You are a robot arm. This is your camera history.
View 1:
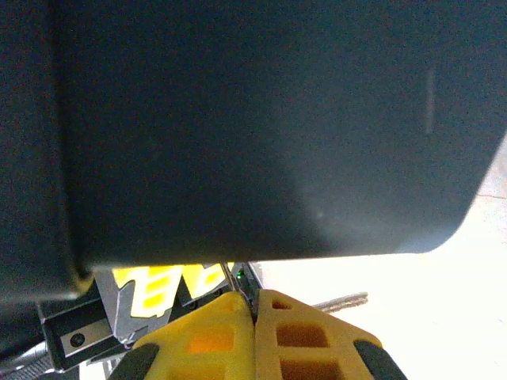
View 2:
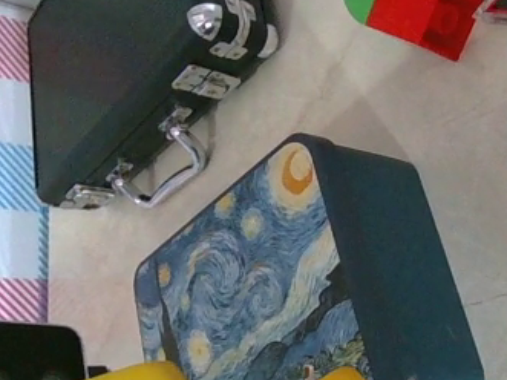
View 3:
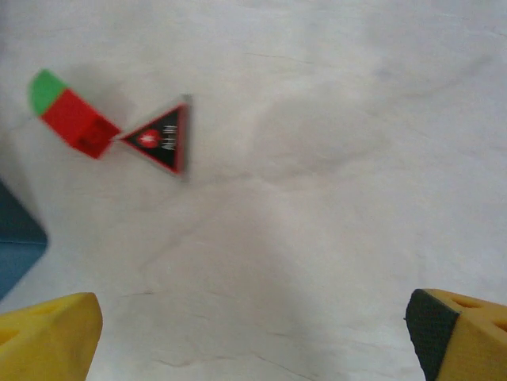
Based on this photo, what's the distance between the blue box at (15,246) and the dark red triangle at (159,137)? 12.3 cm.
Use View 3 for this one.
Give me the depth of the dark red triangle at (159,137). 23.9 cm.
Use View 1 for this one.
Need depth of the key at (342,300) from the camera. 17.4 cm.
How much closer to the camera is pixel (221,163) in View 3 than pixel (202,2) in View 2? 13.6 cm.
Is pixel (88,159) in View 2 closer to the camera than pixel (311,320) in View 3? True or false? False.
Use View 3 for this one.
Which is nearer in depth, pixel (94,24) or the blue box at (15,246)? The blue box at (15,246).
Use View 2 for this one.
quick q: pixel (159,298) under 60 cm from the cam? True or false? True.
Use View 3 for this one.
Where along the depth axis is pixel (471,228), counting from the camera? 20.1 cm.
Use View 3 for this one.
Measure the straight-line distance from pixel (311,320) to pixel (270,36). 21.8 cm.
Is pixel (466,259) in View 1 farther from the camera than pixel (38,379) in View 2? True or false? False.
